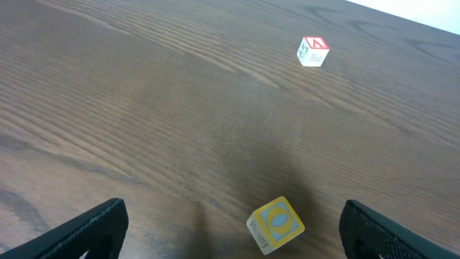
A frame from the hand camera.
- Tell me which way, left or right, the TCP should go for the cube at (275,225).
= right
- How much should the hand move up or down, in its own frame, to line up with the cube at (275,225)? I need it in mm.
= down: 65
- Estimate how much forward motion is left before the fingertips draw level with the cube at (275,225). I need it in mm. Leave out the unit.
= 51
